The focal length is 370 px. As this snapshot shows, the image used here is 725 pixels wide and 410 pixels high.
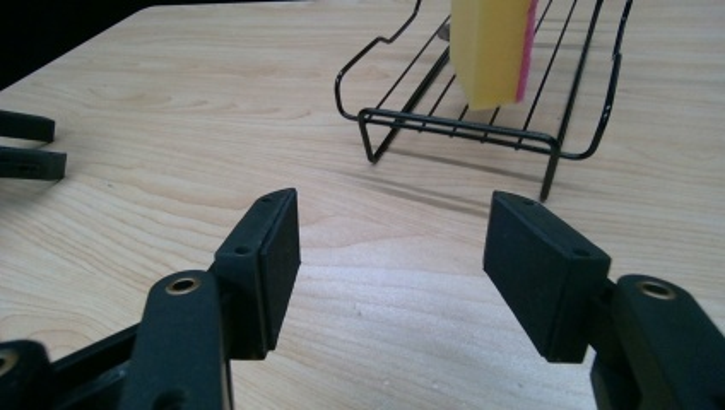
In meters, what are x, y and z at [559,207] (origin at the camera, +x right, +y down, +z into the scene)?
(0.107, 0.002, 0.201)

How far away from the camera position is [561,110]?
0.255 metres

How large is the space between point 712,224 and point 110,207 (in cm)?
36.8

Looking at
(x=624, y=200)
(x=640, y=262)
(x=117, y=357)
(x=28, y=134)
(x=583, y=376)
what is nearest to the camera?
(x=117, y=357)

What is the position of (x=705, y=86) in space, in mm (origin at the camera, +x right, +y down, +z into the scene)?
(226, -78, 243)

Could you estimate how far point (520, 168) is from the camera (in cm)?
22.5

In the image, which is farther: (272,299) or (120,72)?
(120,72)

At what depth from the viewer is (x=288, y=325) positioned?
0.604 ft

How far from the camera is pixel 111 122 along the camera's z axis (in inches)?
14.42

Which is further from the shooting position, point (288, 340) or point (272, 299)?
point (288, 340)

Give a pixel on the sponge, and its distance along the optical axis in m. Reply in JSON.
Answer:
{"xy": [489, 46], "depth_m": 0.188}

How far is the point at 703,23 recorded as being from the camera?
0.293m

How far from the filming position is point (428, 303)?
17.9cm

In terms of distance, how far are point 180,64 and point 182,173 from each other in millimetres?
214

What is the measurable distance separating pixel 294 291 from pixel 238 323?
0.411 feet

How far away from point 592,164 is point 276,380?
0.681ft

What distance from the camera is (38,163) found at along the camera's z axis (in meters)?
0.290

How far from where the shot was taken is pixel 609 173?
0.210 metres
